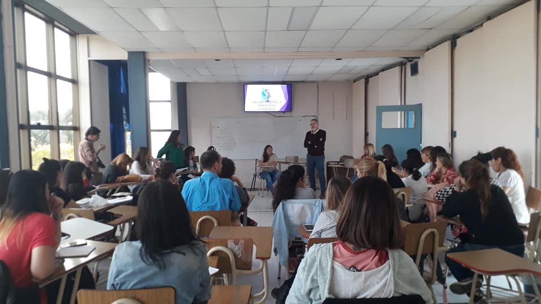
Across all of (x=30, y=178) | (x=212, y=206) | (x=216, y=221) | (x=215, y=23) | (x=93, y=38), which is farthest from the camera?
(x=93, y=38)

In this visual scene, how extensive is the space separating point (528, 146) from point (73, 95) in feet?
24.5

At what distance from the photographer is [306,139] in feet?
24.9

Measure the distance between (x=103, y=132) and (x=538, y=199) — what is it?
24.9 feet

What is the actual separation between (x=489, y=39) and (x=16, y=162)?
643cm

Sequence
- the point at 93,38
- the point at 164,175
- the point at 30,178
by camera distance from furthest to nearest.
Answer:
the point at 93,38
the point at 164,175
the point at 30,178

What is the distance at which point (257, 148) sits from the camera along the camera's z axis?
9.94 meters

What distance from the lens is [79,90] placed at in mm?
7023

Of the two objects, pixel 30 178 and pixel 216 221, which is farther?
pixel 216 221

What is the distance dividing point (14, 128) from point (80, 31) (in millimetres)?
2799

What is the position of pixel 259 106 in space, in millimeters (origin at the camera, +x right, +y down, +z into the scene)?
(-305, -1276, 9766)

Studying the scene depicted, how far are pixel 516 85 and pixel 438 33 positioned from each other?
1.66 metres

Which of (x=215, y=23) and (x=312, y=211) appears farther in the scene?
(x=215, y=23)

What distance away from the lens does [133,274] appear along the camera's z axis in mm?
1446

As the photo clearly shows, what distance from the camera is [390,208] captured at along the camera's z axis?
132cm

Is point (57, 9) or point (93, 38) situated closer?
point (57, 9)

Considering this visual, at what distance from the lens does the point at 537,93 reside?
382cm

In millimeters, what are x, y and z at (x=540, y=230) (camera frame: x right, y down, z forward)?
(2131, 621, 2777)

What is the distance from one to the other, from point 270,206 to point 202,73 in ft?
12.1

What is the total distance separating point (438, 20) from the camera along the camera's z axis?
15.7 feet

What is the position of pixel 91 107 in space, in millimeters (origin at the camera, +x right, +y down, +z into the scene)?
(-3619, -906, 7109)

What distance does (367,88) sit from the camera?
917 cm

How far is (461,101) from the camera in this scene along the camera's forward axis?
5363 millimetres
